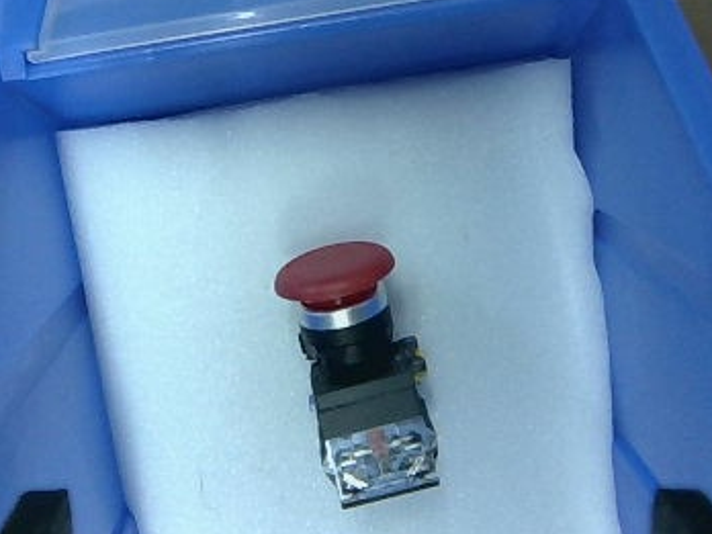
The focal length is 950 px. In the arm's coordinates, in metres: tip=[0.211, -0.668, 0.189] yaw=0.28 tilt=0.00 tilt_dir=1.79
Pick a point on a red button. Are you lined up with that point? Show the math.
Red button: at (334, 277)
Where the gripper would land: (340, 311)
Gap right in the image ≈ -0.001 m
Gap up in the image ≈ 0.011 m
Image right, in the arm's axes = (cos(yaw), sin(yaw)) = (cos(0.28), sin(0.28)) = (0.961, 0.276)
Image up, in the arm's axes = (-sin(yaw), cos(yaw)) = (-0.276, 0.961)
Move = gap right × image right + gap up × image up = -0.001 × (0.961, 0.276) + 0.011 × (-0.276, 0.961) = (-0.004, 0.010) m
Goal = tip + move = (0.211, -0.668) + (-0.004, 0.010) = (0.207, -0.658) m
Distance to move = √((-0.004)² + 0.010²) = 0.011 m
Lined up (within 0.02 m)? 0.011 < 0.02, so yes
